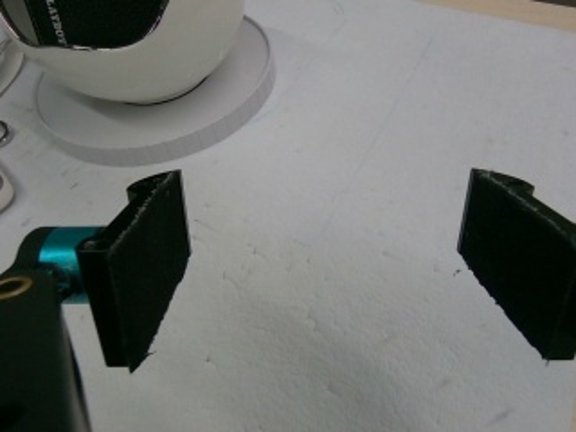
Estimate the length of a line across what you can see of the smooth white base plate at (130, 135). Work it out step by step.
Real size ~ 14.6 cm
Edge pixels: (53, 132), (273, 71)
Size in the image = sqrt((273 - 53)**2 + (132 - 71)**2) = 228 px
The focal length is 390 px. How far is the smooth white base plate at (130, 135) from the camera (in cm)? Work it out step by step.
Distance = focal length * real size / size in the image = 390 * 14.6 / 228 = 25.0 cm
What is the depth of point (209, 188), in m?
0.22
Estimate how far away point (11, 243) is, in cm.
21.1
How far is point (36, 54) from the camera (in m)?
0.20
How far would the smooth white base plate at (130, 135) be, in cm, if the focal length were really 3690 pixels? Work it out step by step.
Distance = focal length * real size / size in the image = 3690 * 14.6 / 228 = 236.3 cm
